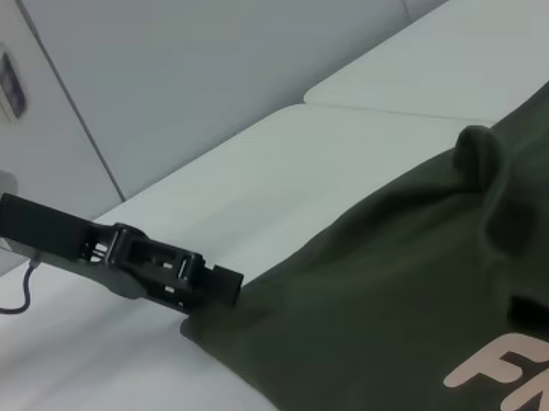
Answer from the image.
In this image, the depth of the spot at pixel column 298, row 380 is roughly 48.2 cm.
